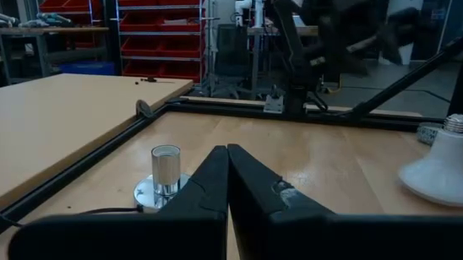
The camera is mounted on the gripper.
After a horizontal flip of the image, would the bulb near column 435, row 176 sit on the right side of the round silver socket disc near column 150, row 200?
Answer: no
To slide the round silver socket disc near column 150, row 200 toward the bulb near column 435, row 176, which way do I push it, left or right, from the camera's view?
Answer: right
